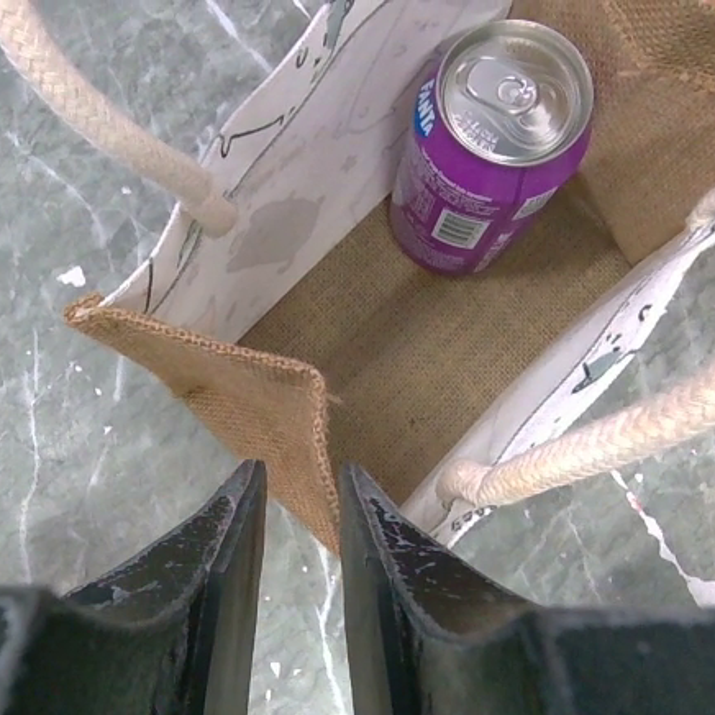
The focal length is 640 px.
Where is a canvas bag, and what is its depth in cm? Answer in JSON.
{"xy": [369, 359], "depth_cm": 32.0}
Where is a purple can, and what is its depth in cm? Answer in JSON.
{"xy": [500, 123], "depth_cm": 21.8}
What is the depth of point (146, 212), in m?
0.336
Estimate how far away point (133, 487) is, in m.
0.320
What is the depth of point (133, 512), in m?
0.318
